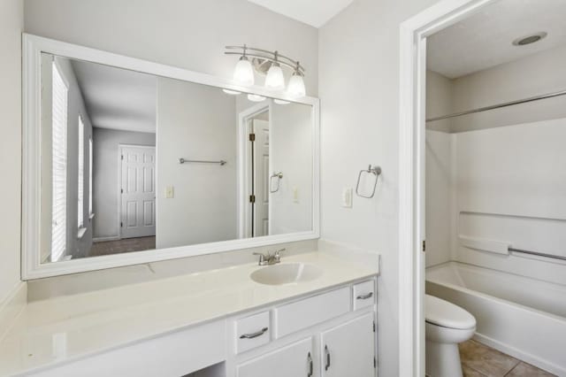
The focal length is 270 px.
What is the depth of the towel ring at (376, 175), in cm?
157.2
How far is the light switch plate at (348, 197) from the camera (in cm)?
174.3
